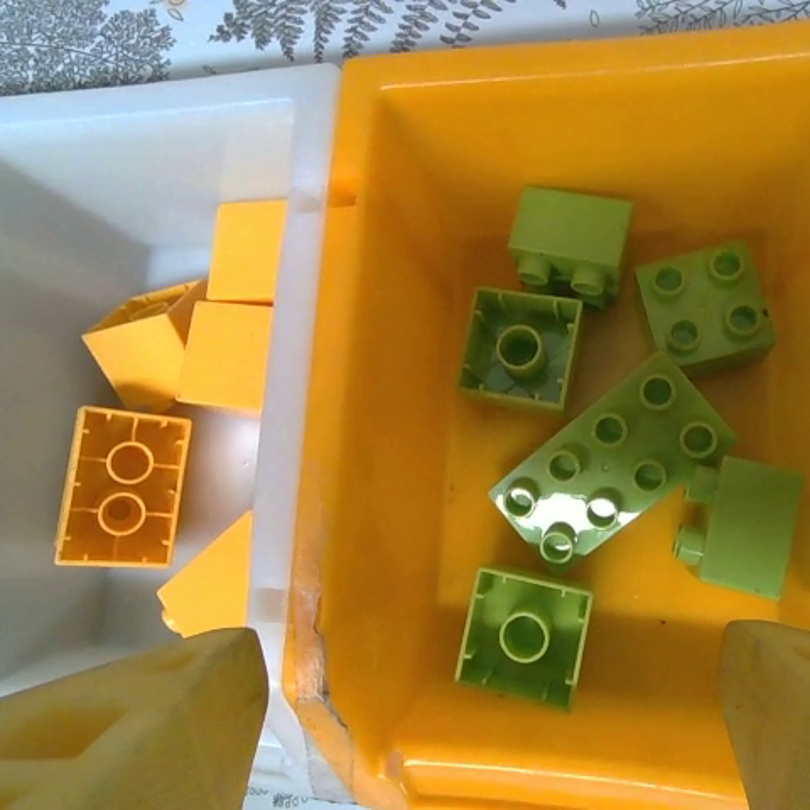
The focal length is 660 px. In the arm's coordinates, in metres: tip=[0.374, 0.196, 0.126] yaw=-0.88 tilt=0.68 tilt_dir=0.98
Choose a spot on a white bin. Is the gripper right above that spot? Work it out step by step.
White bin: pixel (9, 220)
Where the gripper would land: (560, 604)
Offset right in the image: about -0.151 m
Offset up in the image: about 0.109 m
Image right, in the arm's axes = (cos(yaw), sin(yaw)) = (cos(-0.88), sin(-0.88)) = (0.637, -0.771)
Image up, in the arm's axes = (-sin(yaw), cos(yaw)) = (0.771, 0.637)
Move = offset right * image right + offset up * image up = -0.151 * (0.637, -0.771) + 0.109 * (0.771, 0.637) = (-0.012, 0.186) m
New position = tip + move = (0.374, 0.196) + (-0.012, 0.186) = (0.362, 0.382) m
Length of the move = sqrt((-0.012)^2 + 0.186^2) = 0.186 m
Lined up (within 0.02 m)? 0.186 >= 0.02, so no
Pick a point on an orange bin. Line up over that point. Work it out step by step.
Orange bin: pixel (361, 422)
Where the gripper would land: (560, 604)
Offset right in the image: about -0.036 m
Offset up in the image: about 0.043 m
Image right, in the arm's axes = (cos(yaw), sin(yaw)) = (cos(-0.88), sin(-0.88)) = (0.637, -0.771)
Image up, in the arm's axes = (-sin(yaw), cos(yaw)) = (0.771, 0.637)
Move = offset right * image right + offset up * image up = -0.036 * (0.637, -0.771) + 0.043 * (0.771, 0.637) = (0.010, 0.055) m
New position = tip + move = (0.374, 0.196) + (0.010, 0.055) = (0.384, 0.251) m
Length of the move = sqrt(0.010^2 + 0.055^2) = 0.056 m
Lined up before the move (within 0.02 m)? 0.056 >= 0.02, so no
